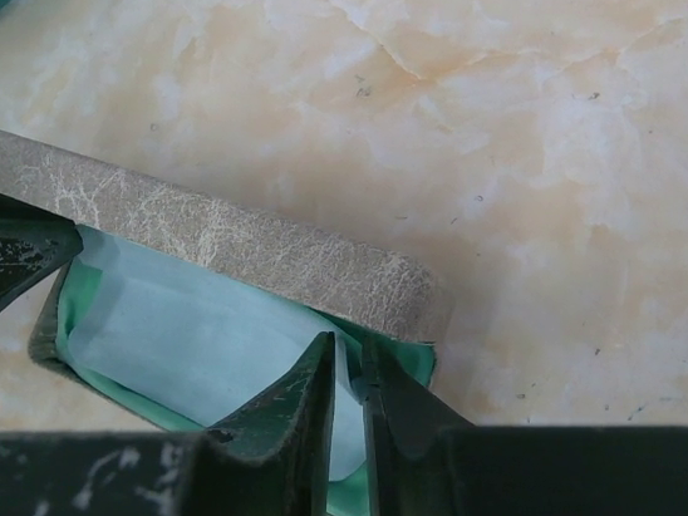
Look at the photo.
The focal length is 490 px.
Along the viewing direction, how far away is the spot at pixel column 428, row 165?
Close to 18.8 centimeters.
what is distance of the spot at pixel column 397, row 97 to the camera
19.8 centimeters, roughly.
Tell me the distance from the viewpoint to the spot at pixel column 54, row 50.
That's 26.3 centimeters.
